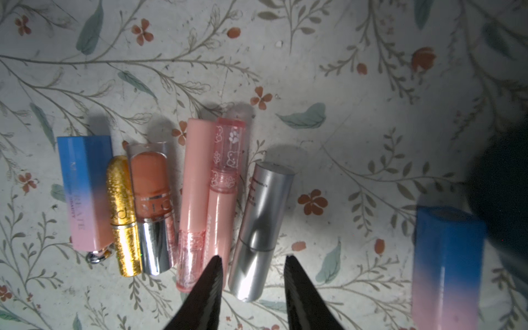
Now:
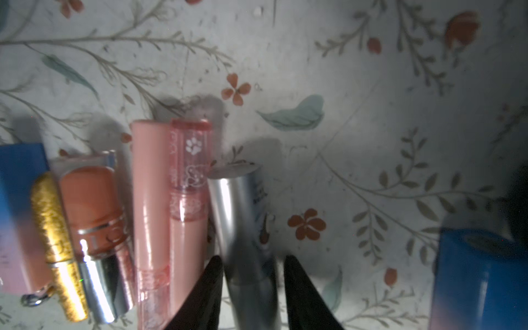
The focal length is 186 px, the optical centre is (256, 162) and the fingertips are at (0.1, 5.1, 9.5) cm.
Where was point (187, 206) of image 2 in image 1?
[225, 181]
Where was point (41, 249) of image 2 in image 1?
[108, 215]
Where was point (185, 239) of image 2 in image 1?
[220, 207]
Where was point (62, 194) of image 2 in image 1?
[132, 170]
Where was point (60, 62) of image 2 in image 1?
[131, 76]
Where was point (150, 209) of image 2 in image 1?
[195, 184]
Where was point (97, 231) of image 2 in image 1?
[154, 200]
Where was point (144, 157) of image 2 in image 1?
[195, 145]
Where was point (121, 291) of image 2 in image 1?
[165, 252]
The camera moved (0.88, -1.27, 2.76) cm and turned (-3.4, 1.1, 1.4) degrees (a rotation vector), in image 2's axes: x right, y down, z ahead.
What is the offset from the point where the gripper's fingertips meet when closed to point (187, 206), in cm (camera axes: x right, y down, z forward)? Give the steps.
Same point in image 1: (225, 181)
Lens distortion: small
Corrected for the turn = (225, 181) rotated by (3.4, -1.1, -1.4) degrees = (222, 171)
Parallax in x = 222 - 187 = 35 px
Pixels from centre = 222 - 256 = -34 px
Depth = (focal length × move right - pixels from centre × move ahead) / parallax = (186 × 0.88 - (-34) × 2.76) / 35 = (163.68 - (-93.84)) / 35 = 257.52 / 35 = 7.4 cm
Right of the camera = (x - centre x) × depth / focal length = (187 - 256) × 7.4 / 186 = -2.7 cm
Down from the camera = (y - centre y) × depth / focal length = (206 - 162) × 7.4 / 186 = 1.8 cm
Offset = (right, down, depth) - fingertips = (-2.7, 1.8, 7.4) - (0.1, 5.1, 9.5) = (-2.8, -3.3, -2.1) cm
Would closing now pinch that exact spot? no
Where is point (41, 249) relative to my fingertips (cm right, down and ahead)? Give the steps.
Same point in image 1: (108, 215)
Lens distortion: small
Corrected for the turn = (108, 215) rotated by (3.4, -1.1, -1.4) degrees = (106, 208)
Parallax in x = 106 - 41 = 65 px
Pixels from centre = 106 - 256 = -150 px
Depth = (focal length × move right - pixels from centre × move ahead) / parallax = (186 × 0.88 - (-150) × 2.76) / 65 = (163.68 - (-414)) / 65 = 577.68 / 65 = 8.9 cm
Right of the camera ≈ -10.3 cm
Down from the camera ≈ 3.9 cm
Offset = (right, down, depth) - fingertips = (-10.3, 3.9, 8.9) - (0.1, 5.1, 9.5) = (-10.4, -1.2, -0.6) cm
Would closing now pinch that exact spot? no
